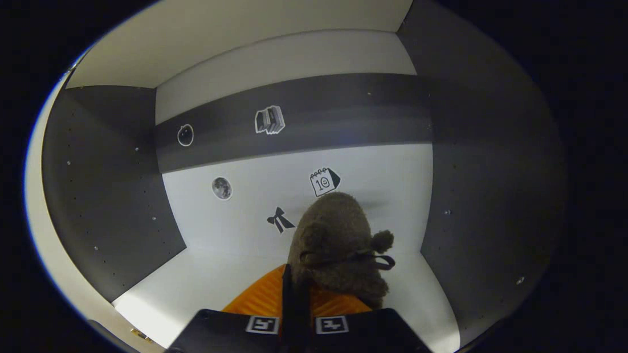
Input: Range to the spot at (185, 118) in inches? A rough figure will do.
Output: 10
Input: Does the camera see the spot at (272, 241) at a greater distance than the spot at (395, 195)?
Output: Yep.
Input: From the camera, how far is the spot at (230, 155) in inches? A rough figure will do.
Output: 10
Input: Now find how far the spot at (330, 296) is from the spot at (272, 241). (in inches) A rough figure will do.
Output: 9
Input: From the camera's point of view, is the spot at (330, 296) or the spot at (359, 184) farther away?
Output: spot at (359, 184)
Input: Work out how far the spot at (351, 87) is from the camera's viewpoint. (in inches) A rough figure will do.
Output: 9
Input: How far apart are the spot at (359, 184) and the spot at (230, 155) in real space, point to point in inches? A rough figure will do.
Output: 8
